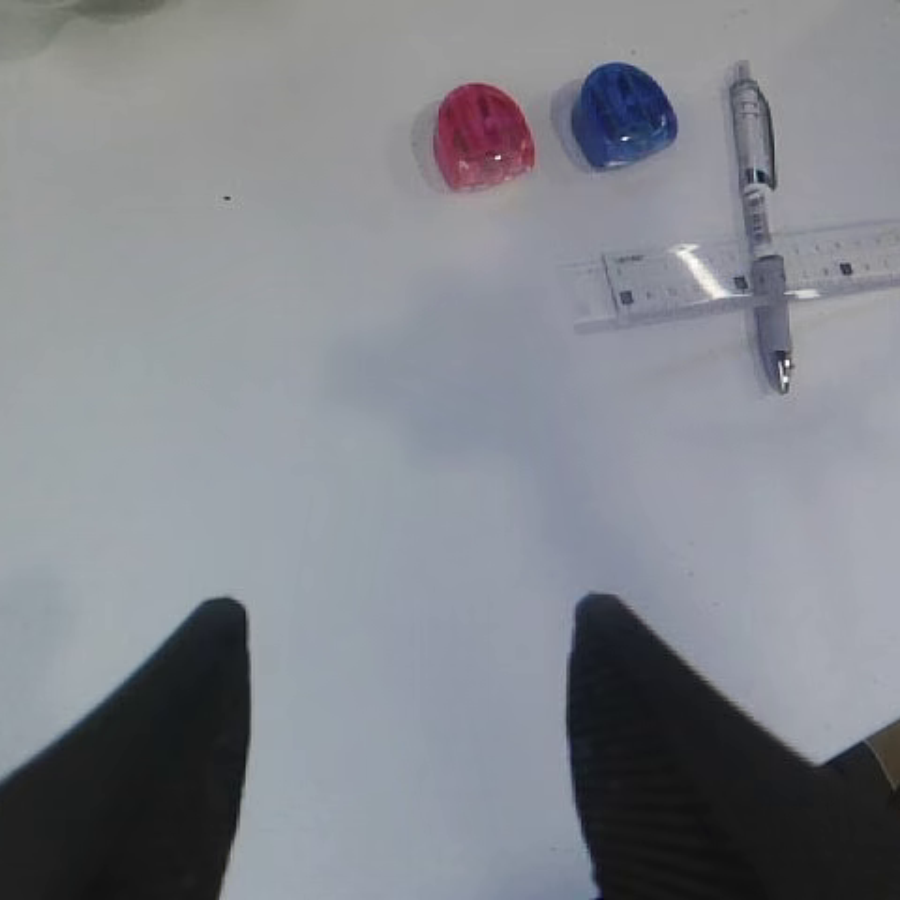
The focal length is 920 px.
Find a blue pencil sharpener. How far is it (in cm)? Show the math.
Location: (625, 120)
Edges: (596, 68), (642, 159)
Apparent span = sqrt((642 - 596)^2 + (159 - 68)^2) = 102 px
Physical span: about 4.2 cm
Depth = focal length * physical span / apparent span = 920 * 4.2 / 102 = 37.9 cm
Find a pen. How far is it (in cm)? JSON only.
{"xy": [750, 107], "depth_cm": 39.3}
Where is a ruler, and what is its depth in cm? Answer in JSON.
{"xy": [629, 289], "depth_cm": 35.0}
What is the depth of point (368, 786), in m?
0.314
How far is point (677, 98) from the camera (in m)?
0.401
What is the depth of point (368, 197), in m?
0.376
